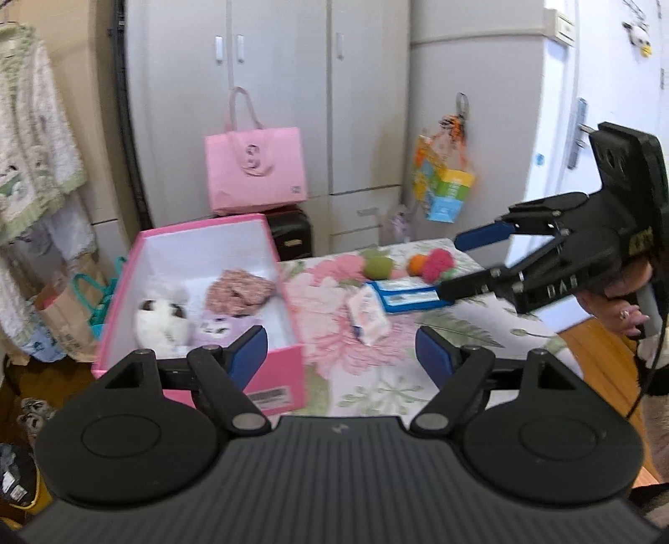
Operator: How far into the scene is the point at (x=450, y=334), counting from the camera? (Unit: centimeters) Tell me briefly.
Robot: The distance from the camera to the point at (x=450, y=334) is 41.5 cm.
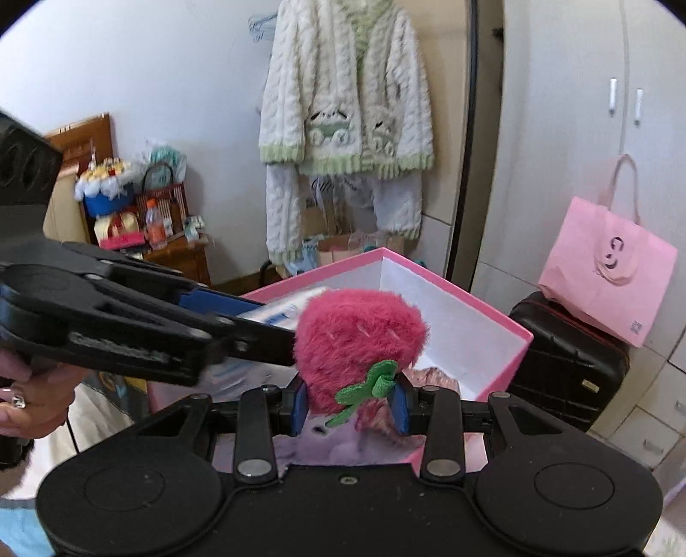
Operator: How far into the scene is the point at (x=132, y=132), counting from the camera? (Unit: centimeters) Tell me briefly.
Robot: The distance from the camera to the point at (x=132, y=132) is 92.9 cm.
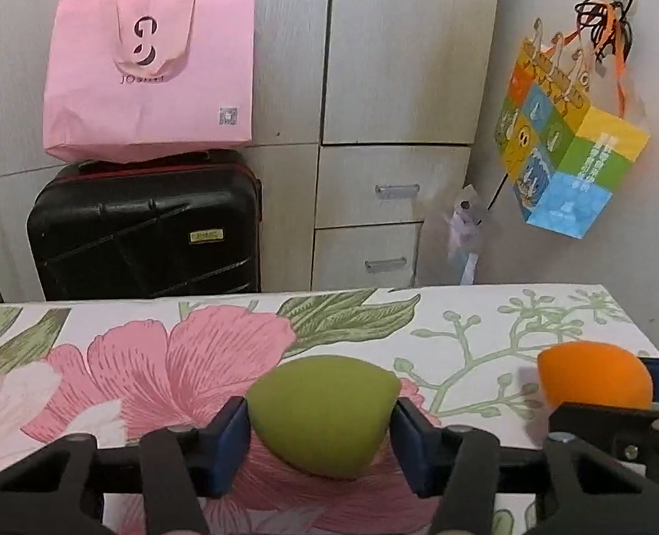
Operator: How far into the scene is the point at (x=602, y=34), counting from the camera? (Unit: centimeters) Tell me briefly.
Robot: The distance from the camera to the point at (x=602, y=34) is 50.4 cm.
